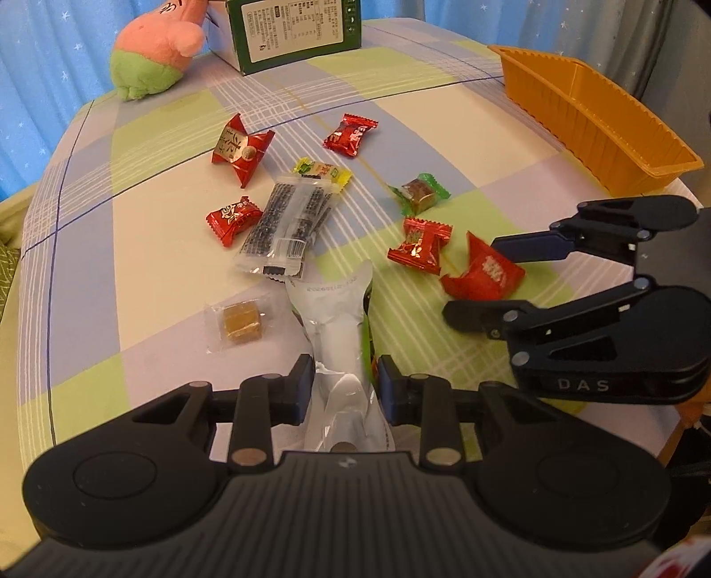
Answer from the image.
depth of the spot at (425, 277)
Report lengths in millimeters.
206 millimeters

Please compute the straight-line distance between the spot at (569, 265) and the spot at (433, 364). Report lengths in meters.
0.137 meters

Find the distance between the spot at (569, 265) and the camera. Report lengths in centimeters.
20.9 centimeters

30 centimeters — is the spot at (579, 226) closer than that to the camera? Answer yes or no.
Yes

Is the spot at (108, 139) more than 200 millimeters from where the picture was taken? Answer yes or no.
Yes

